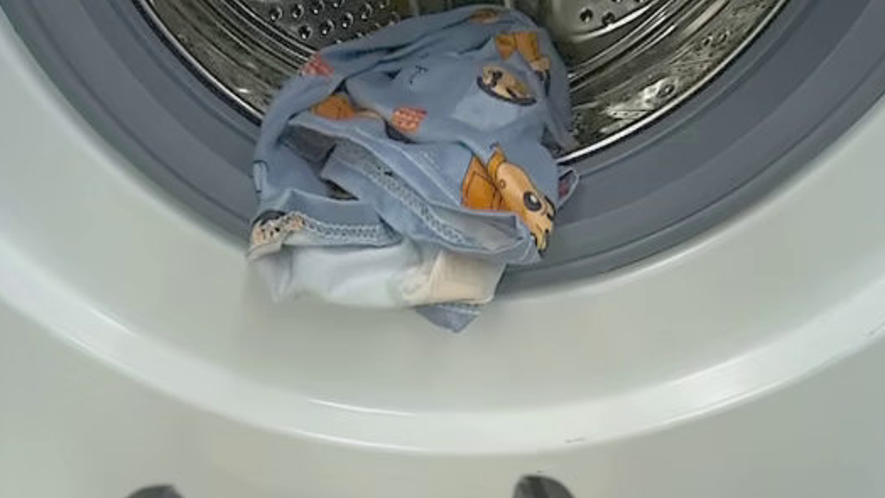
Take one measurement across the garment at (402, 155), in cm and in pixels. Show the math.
True span ~ 12.0 cm
Endpoints: (260, 131), (569, 185)
Span in pixels = sqrt((569 - 260)**2 + (185 - 131)**2) = 314 px
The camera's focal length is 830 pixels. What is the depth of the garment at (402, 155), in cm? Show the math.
Distance = focal length * true span / span in pixels = 830 * 12.0 / 314 = 31.7 cm
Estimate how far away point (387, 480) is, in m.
0.388
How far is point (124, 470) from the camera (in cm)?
39.2
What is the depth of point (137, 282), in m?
0.337
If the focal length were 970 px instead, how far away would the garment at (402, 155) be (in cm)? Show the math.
Distance = focal length * true span / span in pixels = 970 * 12.0 / 314 = 37.1 cm
